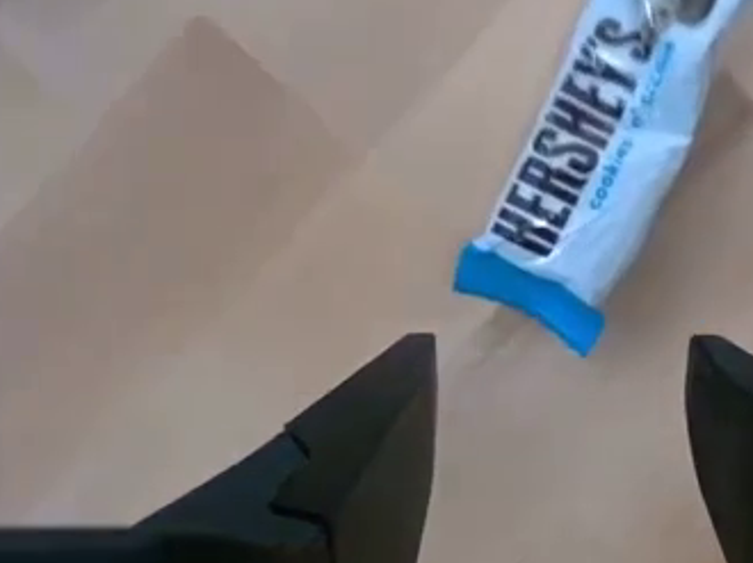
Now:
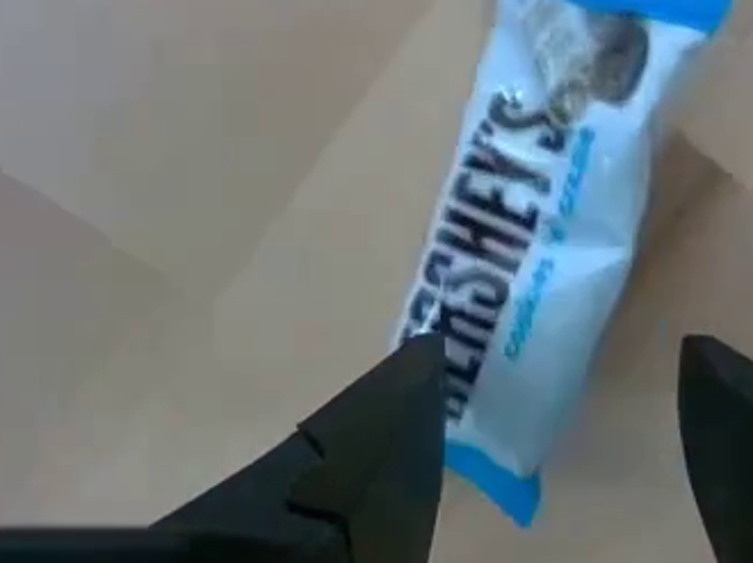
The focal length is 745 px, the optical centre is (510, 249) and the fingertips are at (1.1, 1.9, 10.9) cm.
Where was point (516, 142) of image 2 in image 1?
[613, 53]
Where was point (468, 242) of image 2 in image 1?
[569, 123]
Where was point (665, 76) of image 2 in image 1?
[728, 11]
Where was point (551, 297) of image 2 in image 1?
[629, 166]
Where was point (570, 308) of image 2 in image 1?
[644, 174]
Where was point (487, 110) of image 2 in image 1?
[593, 29]
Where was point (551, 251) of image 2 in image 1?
[631, 134]
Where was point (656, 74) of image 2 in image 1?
[722, 8]
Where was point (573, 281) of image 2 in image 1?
[648, 155]
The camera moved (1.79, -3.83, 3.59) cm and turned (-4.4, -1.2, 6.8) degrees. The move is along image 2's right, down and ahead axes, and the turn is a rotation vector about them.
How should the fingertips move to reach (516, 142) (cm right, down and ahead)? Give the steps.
Same point in image 1: (613, 53)
Lens distortion: small
Corrected for the turn = (613, 53) rotated by (4.4, 1.2, -6.8) degrees = (604, -22)
Parallax in y = -22 - 142 = -164 px
Pixels from centre = -22 - 249 = -271 px
Depth = (focal length × move down - pixels from centre × move ahead) / parallax = (745 × (-3.83) - (-271) × 3.59) / (-164) = (-2853.35 - (-972.89)) / (-164) = -1880.46 / (-164) = 11.5 cm
Right of the camera = (x - centre x) × depth / focal length = (516 - 510) × 11.5 / 745 = 0.1 cm
Down from the camera = (y - centre y) × depth / focal length = (142 - 249) × 11.5 / 745 = -1.7 cm
From the fingertips = (right, down, depth) - fingertips = (0.1, -1.7, 11.5) - (1.1, 1.9, 10.9) = (-1.0, -3.6, 0.6) cm
Would the fingertips close on that exact spot? no
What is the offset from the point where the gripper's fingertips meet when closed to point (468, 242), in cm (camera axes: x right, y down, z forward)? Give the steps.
Same point in image 1: (569, 123)
Lens distortion: small
Corrected for the turn = (569, 123) rotated by (4.4, 1.2, -6.8) degrees = (567, 56)
Parallax in y = 56 - 242 = -186 px
Pixels from centre = 56 - 249 = -193 px
Depth = (focal length × move down - pixels from centre × move ahead) / parallax = (745 × (-3.83) - (-193) × 3.59) / (-186) = (-2853.35 - (-692.87)) / (-186) = -2160.48 / (-186) = 11.6 cm
Right of the camera = (x - centre x) × depth / focal length = (468 - 510) × 11.6 / 745 = -0.7 cm
Down from the camera = (y - centre y) × depth / focal length = (242 - 249) × 11.6 / 745 = -0.1 cm
From the fingertips = (right, down, depth) - fingertips = (-0.7, -0.1, 11.6) - (1.1, 1.9, 10.9) = (-1.8, -2.0, 0.7) cm
Would the fingertips close on that exact spot? maybe
